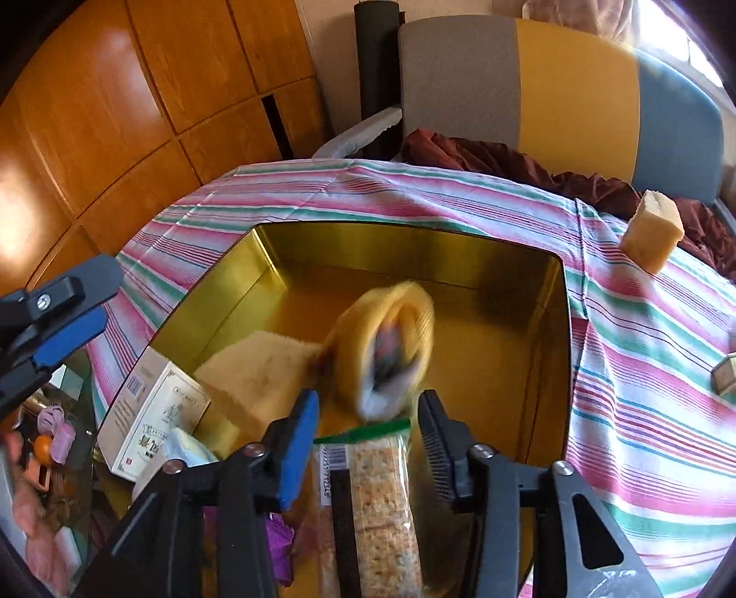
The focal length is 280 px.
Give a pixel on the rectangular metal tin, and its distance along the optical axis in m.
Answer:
[543, 359], 0.156 m

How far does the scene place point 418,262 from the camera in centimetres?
21.7

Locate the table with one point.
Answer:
[644, 368]

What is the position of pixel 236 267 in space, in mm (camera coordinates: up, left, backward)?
(53, 125, -250)

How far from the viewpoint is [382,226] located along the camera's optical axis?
0.205m

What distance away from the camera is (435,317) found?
0.205 m

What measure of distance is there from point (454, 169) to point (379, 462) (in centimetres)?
42.7

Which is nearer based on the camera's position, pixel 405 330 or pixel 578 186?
pixel 405 330

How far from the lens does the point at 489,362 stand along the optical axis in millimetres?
175

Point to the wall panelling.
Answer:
[115,115]

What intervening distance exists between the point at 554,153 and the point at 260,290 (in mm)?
845

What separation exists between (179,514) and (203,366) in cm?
13.8

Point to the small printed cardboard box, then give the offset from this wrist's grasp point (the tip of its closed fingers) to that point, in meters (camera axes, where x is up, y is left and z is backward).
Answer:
[152,414], offset (-0.026, 0.146, -0.015)

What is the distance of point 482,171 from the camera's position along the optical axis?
1.279 ft

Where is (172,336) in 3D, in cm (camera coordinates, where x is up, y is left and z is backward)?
(-1.3, 16.5, -20.1)

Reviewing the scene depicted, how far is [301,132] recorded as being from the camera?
0.977 metres

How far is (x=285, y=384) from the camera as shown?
6.19 inches

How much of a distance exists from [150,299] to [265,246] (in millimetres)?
216

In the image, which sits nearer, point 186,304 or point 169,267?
point 186,304

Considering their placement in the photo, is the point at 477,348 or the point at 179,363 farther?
the point at 179,363

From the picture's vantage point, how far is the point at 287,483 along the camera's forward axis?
0.069 metres
